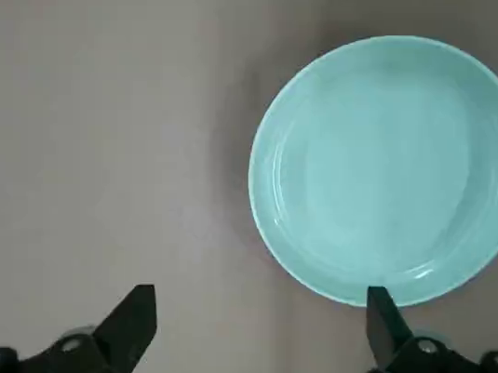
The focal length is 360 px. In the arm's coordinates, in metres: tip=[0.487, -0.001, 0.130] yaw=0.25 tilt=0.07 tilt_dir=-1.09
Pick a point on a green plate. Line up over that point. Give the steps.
Green plate: pixel (389, 171)
Spot straight below the gripper: (271, 211)
Error right in the picture ≈ 0.090 m
Error up in the picture ≈ 0.028 m
Picture right, in the arm's axes = (cos(yaw), sin(yaw)) = (cos(0.25), sin(0.25)) = (0.969, 0.247)
Picture up, in the arm's axes = (-sin(yaw), cos(yaw)) = (-0.247, 0.969)
Move = error right * picture right + error up * picture up = 0.090 * (0.969, 0.247) + 0.028 * (-0.247, 0.969) = (0.080, 0.049) m
Goal = tip + move = (0.487, -0.001) + (0.080, 0.049) = (0.567, 0.048) m
Length of the move = sqrt(0.080^2 + 0.049^2) = 0.094 m
Lined up to begin with (within 0.02 m)? 0.094 >= 0.02, so no
